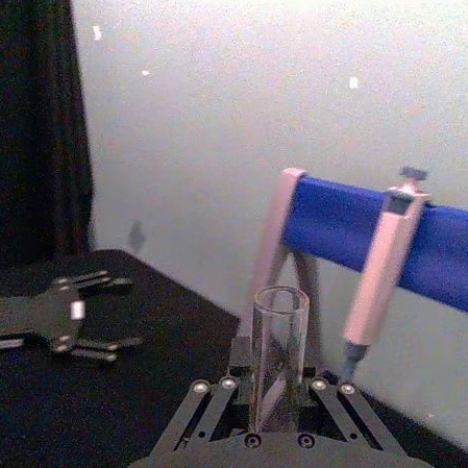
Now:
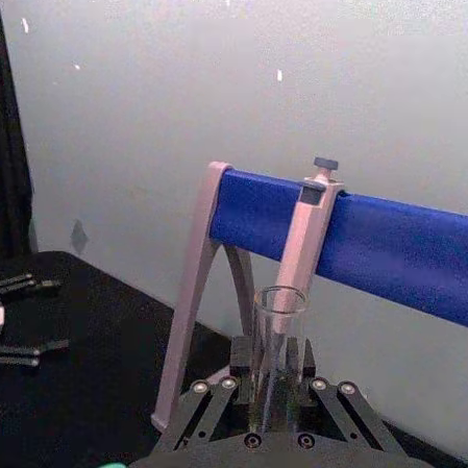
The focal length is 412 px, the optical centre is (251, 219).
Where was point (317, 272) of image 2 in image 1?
[399, 284]
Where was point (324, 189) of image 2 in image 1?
[412, 199]
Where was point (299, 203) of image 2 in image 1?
[385, 213]
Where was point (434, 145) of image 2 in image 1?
out of view
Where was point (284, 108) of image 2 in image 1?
[356, 117]
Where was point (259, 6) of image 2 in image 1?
[334, 15]
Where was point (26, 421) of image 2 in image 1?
[98, 412]
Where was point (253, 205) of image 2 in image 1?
[330, 213]
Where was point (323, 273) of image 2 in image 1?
[405, 285]
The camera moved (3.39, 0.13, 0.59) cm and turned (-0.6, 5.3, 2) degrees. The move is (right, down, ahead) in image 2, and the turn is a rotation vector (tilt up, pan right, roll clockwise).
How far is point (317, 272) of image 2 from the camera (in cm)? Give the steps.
Match in image 1: (399, 284)
Lens distortion: small
Corrected for the turn = (399, 284) rotated by (0.6, -5.3, -2) degrees = (359, 273)
Parallax in x = 359 - 317 = 42 px
Pixels from centre = 359 - 251 = 108 px
Depth = (focal length × move right - pixels from centre × move ahead) / parallax = (412 × 3.39 - 108 × 0.59) / 42 = (1396.68 - 63.72) / 42 = 1332.96 / 42 = 31.7 cm
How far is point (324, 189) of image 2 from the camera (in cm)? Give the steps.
Match in image 1: (412, 199)
Lens distortion: small
Corrected for the turn = (412, 199) rotated by (0.6, -5.3, -2) degrees = (369, 191)
Parallax in x = 369 - 324 = 45 px
Pixels from centre = 369 - 251 = 118 px
Depth = (focal length × move right - pixels from centre × move ahead) / parallax = (412 × 3.39 - 118 × 0.59) / 45 = (1396.68 - 69.62) / 45 = 1327.06 / 45 = 29.5 cm
